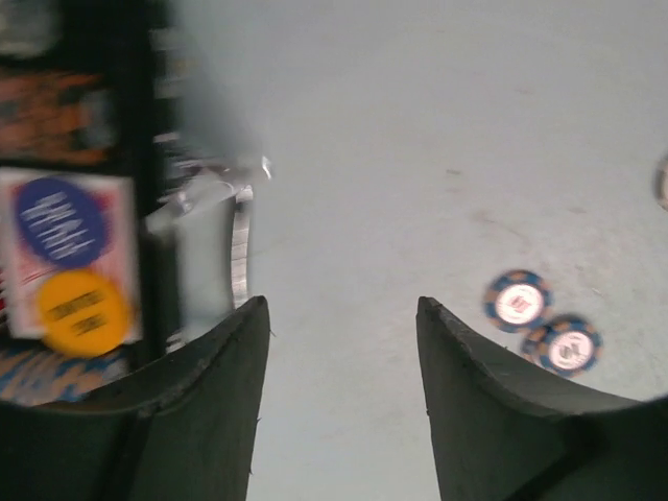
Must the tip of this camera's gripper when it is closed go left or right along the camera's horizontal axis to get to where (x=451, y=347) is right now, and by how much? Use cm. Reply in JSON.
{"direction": "right", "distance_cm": 2.3}

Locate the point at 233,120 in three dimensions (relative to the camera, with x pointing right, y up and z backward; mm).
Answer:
(-53, 69, -238)

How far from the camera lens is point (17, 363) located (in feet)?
0.789

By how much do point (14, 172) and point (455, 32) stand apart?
0.748ft

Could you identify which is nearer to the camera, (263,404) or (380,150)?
(380,150)

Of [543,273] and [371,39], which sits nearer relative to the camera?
[371,39]

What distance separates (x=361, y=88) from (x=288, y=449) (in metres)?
0.236

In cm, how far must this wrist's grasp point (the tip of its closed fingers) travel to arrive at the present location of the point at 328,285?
11.8

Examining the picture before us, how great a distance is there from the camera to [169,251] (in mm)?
231

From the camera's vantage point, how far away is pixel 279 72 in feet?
0.757

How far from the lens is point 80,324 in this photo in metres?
0.241

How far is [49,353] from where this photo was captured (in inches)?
9.72

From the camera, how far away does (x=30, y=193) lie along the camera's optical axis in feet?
0.722

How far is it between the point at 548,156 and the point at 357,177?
10.7 cm

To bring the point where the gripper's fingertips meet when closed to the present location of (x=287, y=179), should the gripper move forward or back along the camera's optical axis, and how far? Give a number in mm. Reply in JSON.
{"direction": "forward", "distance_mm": 99}

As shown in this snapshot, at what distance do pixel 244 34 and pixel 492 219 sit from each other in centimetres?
16.6

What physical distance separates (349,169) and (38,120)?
0.145m

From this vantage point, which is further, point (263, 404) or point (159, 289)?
point (263, 404)

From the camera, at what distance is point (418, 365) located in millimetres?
286

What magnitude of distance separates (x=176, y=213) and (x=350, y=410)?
0.551ft

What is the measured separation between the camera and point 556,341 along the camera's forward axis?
0.275 m

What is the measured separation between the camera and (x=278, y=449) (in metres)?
0.305

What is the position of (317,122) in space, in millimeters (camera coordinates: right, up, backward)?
(-8, 68, -239)

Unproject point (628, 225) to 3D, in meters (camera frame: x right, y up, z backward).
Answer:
(0.173, 0.014, -0.257)

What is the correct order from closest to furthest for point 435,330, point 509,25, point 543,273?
point 435,330 < point 509,25 < point 543,273

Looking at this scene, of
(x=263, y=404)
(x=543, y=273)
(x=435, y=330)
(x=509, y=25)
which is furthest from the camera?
(x=263, y=404)

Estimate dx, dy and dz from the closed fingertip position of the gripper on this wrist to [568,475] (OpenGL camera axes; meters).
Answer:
(0.025, -0.009, 0.097)
